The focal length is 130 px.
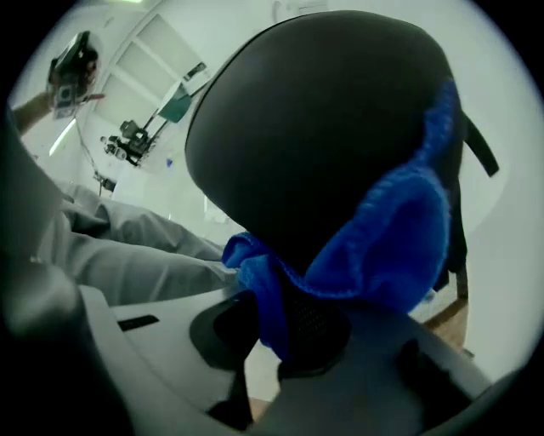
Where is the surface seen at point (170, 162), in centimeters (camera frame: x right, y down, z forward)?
(-157.5, -84.6, 152.1)

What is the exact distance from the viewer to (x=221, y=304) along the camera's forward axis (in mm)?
66

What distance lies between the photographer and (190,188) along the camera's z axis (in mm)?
1144

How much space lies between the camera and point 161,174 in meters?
1.572

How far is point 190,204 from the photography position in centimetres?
108.5

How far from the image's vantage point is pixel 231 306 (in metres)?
0.066

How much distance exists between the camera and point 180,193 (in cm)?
120.5

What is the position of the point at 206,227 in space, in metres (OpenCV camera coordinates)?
(-0.532, 0.072, 0.931)

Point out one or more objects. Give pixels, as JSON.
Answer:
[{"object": "blue cloth", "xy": [383, 238]}, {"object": "backpack", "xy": [314, 128]}]

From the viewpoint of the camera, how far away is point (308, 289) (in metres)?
0.088

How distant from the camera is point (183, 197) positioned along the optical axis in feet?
3.820
